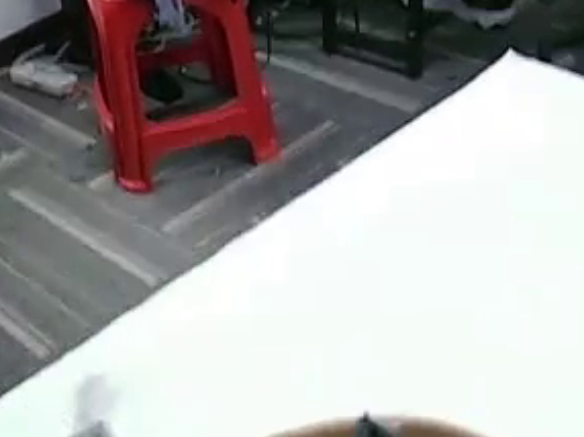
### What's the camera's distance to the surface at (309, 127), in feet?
Roughly 5.8ft from the viewpoint.

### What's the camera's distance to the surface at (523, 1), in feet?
Roughly 6.7ft from the viewpoint.

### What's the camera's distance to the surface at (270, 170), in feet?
Roughly 5.5ft from the viewpoint.

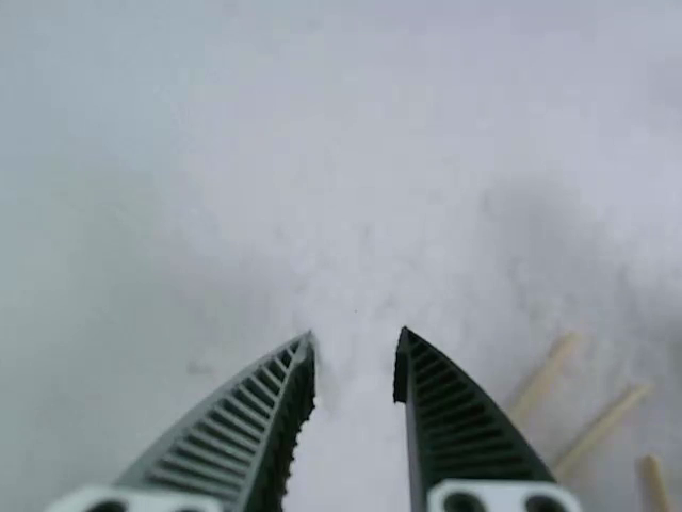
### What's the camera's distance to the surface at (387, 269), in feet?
Roughly 0.7ft from the viewpoint.

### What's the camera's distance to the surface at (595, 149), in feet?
Roughly 0.7ft from the viewpoint.

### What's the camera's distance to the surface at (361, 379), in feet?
Roughly 0.7ft from the viewpoint.

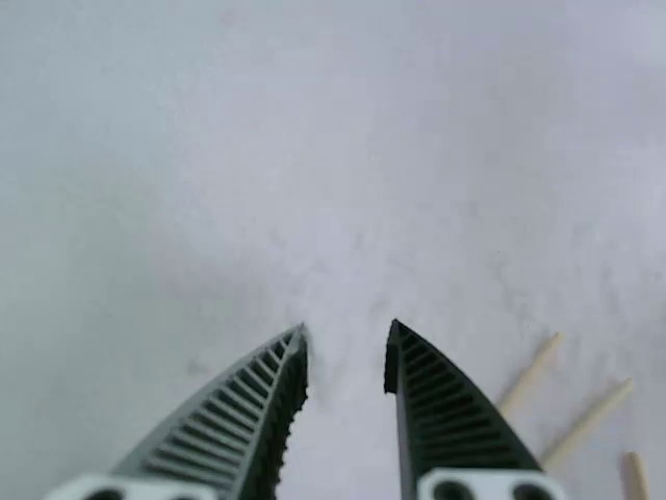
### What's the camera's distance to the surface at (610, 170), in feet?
Roughly 0.7ft from the viewpoint.

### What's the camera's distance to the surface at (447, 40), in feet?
Roughly 0.8ft from the viewpoint.

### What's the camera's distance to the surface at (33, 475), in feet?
Roughly 0.6ft from the viewpoint.

